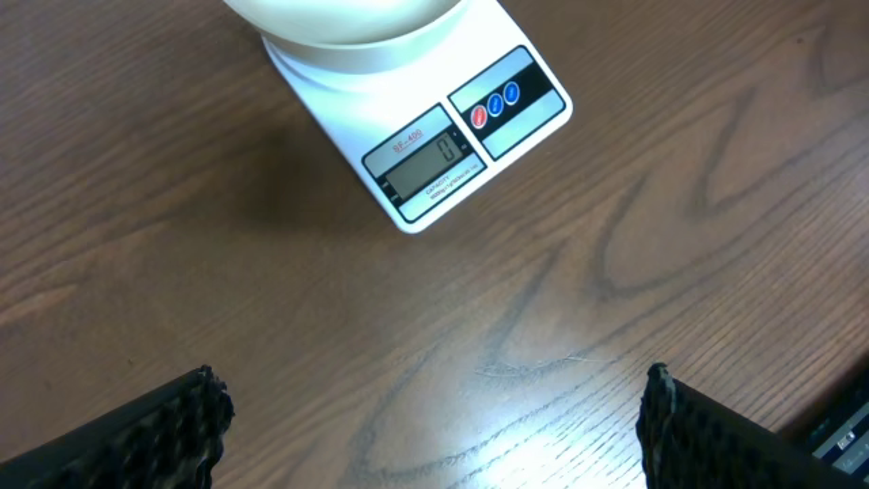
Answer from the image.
vertical gripper-frame offset to the scale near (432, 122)? [millimeters] No need to be exact. Leave out the unit. Use signs: + is up.
Answer: 15
What's the remaining forward stroke to the scale? [millimeters] No need to be exact. Leave out the unit.
Answer: 234
My fingers vs the scale: how far apart, left to right? [millimeters] No need to be exact. Leave out the unit. Use signs: + is right.
Answer: -4
